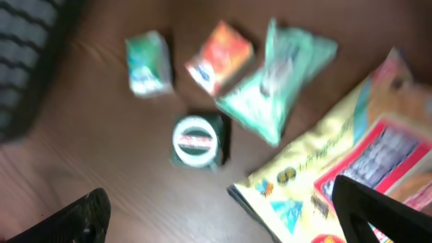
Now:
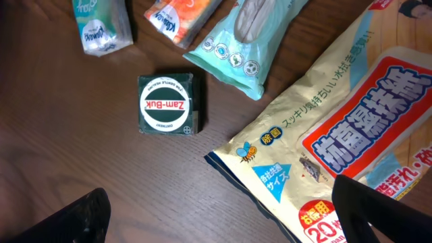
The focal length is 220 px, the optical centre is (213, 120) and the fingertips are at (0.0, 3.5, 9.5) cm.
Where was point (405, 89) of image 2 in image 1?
[398, 146]
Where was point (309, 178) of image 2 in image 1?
[319, 215]
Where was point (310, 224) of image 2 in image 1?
out of view
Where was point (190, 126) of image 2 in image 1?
[215, 161]
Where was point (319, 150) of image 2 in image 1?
[328, 191]
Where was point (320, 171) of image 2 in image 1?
[329, 209]
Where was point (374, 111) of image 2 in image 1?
[374, 161]
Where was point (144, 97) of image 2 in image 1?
[178, 133]
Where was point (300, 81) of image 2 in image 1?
[311, 130]
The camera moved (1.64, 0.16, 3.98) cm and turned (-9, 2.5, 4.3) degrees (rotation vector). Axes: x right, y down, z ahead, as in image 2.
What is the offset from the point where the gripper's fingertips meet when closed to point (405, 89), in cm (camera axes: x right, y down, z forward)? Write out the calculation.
In image 1: (398, 146)
Lens distortion: small
With the camera's turn undone = (398, 146) rotated by (9, -2.5, -4.3) degrees = (382, 98)
Shift in x = 382 - 405 = -23 px
Pixels from centre = 382 - 213 = 169 px
Depth = (focal length · move right - pixels from centre · move ahead) / shift = (220 · 1.64 - 169 · 3.98) / (-23) = (360.8 - 672.62) / (-23) = -311.82 / (-23) = 13.6 cm
Right of the camera = (x - centre x) · depth / focal length = (405 - 213) · 13.6 / 220 = 11.9 cm
Down from the camera = (y - centre y) · depth / focal length = (89 - 120) · 13.6 / 220 = -1.9 cm
From the fingertips = (right, down, depth) - fingertips = (11.9, -1.9, 13.6) - (0.0, 3.5, 9.5) = (11.9, -5.4, 4.1) cm
Would the fingertips close on that exact spot? no
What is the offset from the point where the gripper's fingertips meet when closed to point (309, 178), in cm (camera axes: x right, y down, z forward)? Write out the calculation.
In image 1: (319, 215)
Lens distortion: small
With the camera's turn undone = (319, 215) rotated by (9, -2.5, -4.3) degrees = (308, 168)
Shift in y = 168 - 178 = -10 px
Pixels from centre = 168 - 120 = 48 px
Depth = (focal length · move down - pixels from centre · move ahead) / shift = (220 · 0.16 - 48 · 3.98) / (-10) = (35.2 - 191.04) / (-10) = -155.84 / (-10) = 15.6 cm
Right of the camera = (x - centre x) · depth / focal length = (309 - 213) · 15.6 / 220 = 6.8 cm
Down from the camera = (y - centre y) · depth / focal length = (178 - 120) · 15.6 / 220 = 4.1 cm
From the fingertips = (right, down, depth) - fingertips = (6.8, 4.1, 15.6) - (0.0, 3.5, 9.5) = (6.8, 0.6, 6.1) cm
Would the fingertips close on that exact spot? no
